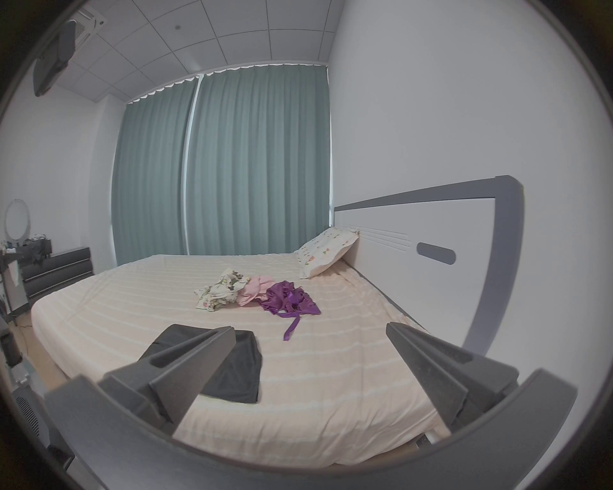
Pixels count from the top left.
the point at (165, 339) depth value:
35 cm.
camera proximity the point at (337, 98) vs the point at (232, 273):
The point at (232, 273).
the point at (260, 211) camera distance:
184 cm.
